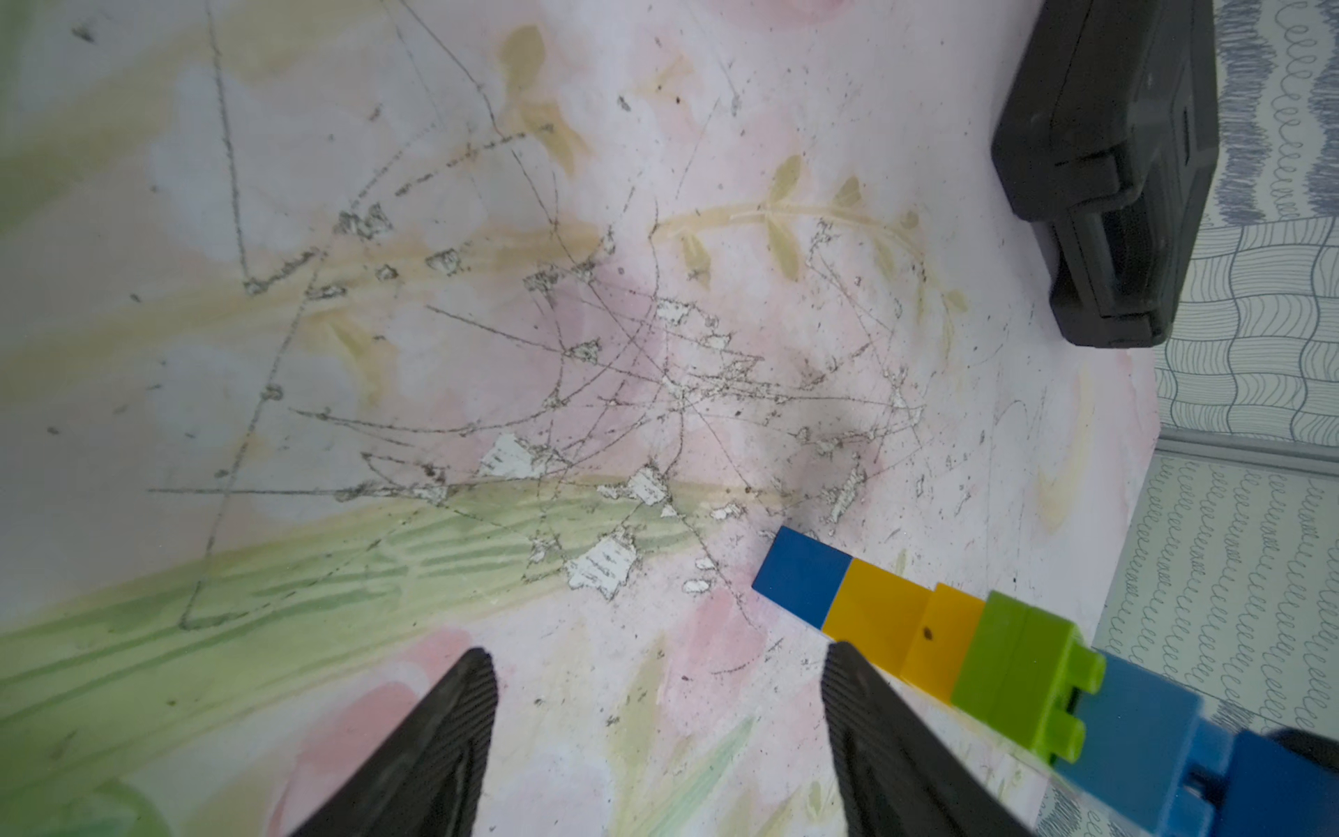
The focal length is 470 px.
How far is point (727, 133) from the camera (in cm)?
18.0
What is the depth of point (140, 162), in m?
0.097
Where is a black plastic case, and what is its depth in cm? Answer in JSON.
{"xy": [1104, 149], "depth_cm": 26.1}
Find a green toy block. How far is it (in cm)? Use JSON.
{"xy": [1029, 660], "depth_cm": 11.9}
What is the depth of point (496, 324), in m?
0.141
